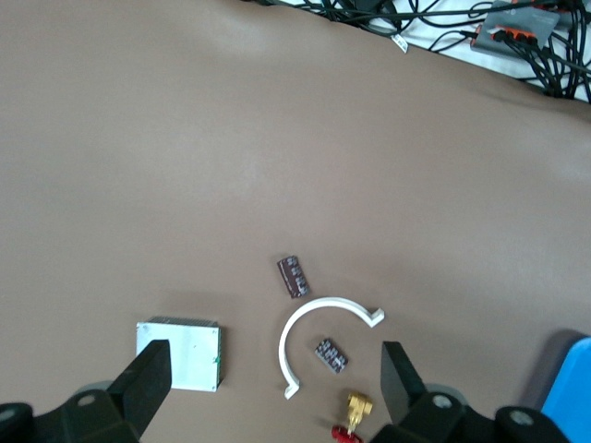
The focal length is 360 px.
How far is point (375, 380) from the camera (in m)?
0.564
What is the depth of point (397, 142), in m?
0.552
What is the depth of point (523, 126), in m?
0.539
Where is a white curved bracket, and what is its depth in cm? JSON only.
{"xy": [329, 302], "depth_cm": 55.1}
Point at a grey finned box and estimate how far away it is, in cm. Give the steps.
Pixel: (196, 339)
Edge pixels: (175, 388), (181, 319)
Size in pixels = sqrt((181 - 175)^2 + (388 - 319)^2) = 69 px
Real size: about 10.5 cm
Distance = focal length * real size / size in pixels = 360 * 10.5 / 69 = 54.8 cm
